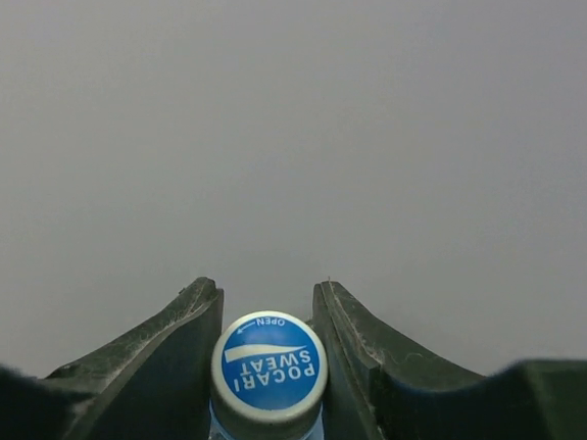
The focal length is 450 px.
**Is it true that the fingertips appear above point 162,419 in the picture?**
yes

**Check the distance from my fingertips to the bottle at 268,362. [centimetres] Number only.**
4.4

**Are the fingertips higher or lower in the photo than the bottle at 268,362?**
higher

